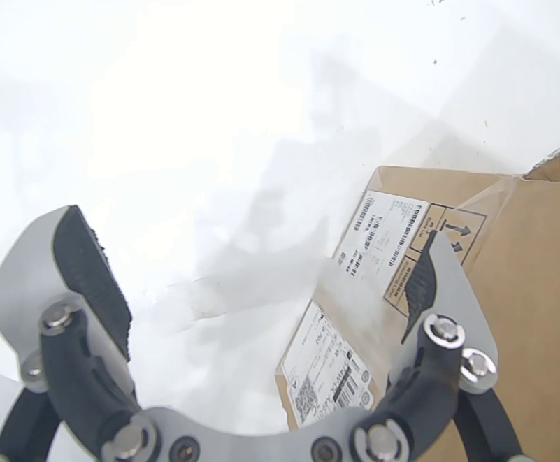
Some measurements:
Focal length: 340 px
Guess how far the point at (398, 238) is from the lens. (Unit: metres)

Estimated at 0.243 m.

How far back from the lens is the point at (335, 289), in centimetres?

30.1 cm or so.

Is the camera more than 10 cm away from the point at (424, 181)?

Yes.

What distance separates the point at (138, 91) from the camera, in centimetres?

Approximately 26.5 cm.

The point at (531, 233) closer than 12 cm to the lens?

No.

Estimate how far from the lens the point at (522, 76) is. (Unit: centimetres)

Roughly 32.9 cm from the viewpoint.

